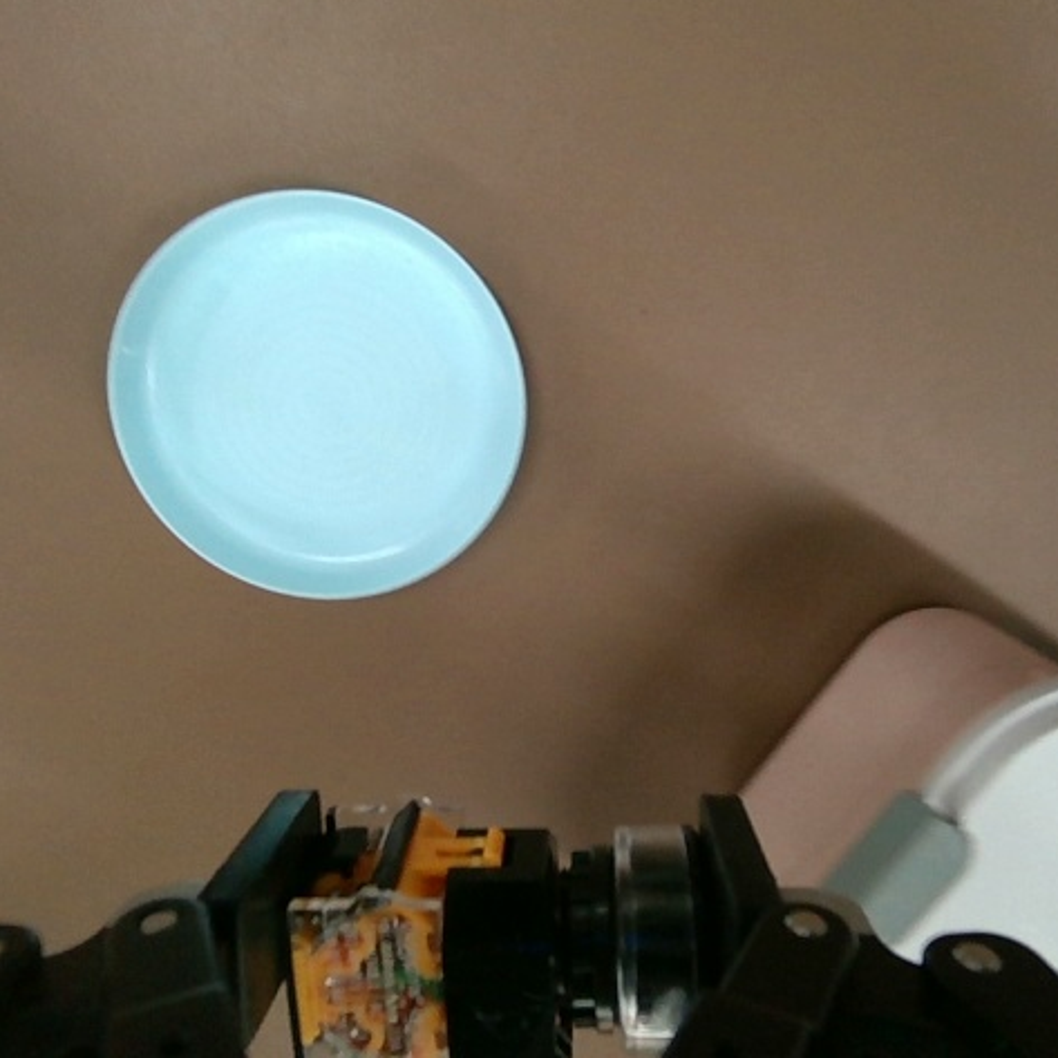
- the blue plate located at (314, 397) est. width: 0.188 meters
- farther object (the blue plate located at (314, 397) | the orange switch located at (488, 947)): the blue plate
